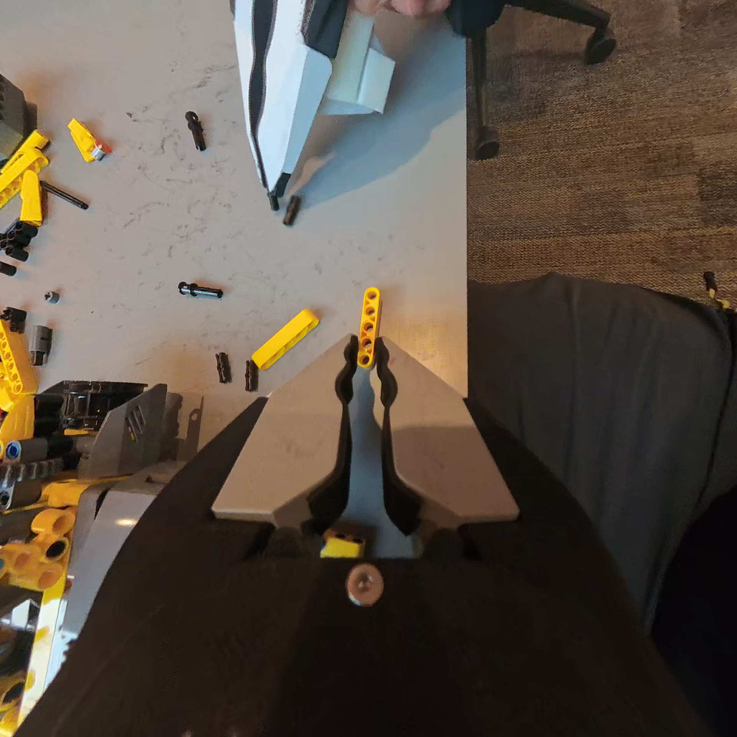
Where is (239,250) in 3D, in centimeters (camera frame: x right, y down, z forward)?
(-7.5, -6.9, 18.0)

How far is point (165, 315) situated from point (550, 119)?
3.716 ft

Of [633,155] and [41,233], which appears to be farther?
[633,155]

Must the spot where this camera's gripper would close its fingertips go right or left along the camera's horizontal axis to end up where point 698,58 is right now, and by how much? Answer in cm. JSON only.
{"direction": "right", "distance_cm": 86.0}

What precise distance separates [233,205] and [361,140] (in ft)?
0.276

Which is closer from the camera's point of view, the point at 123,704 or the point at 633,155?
the point at 123,704

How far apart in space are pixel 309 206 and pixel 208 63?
0.140 meters

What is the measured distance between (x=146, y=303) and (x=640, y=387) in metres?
0.324

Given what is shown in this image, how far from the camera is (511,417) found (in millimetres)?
234

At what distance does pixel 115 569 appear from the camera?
55 mm

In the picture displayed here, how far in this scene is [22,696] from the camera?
0.352 feet

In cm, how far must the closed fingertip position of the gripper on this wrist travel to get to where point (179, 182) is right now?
16.4

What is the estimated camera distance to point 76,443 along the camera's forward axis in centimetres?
12.3

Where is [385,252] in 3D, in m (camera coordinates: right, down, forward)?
(0.009, -0.061, 0.162)

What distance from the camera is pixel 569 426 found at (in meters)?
0.221

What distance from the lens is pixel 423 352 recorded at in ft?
0.494

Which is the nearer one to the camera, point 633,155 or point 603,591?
point 603,591

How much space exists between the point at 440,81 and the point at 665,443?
25.8 cm

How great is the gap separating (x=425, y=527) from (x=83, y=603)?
0.360 feet

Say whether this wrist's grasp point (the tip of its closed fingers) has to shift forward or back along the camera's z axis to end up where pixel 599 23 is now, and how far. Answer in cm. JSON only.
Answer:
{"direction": "forward", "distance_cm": 63.3}

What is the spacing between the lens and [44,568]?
0.328ft

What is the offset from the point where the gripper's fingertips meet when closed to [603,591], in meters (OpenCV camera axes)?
(0.040, 0.053, -0.100)

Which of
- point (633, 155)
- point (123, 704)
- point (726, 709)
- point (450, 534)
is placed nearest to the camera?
point (123, 704)

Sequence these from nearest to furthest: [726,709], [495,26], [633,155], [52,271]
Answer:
1. [726,709]
2. [52,271]
3. [633,155]
4. [495,26]

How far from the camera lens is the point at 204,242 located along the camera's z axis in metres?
0.186

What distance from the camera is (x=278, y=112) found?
13.3cm

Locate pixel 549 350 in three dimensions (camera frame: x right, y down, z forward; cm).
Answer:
(13.5, -1.4, 23.1)
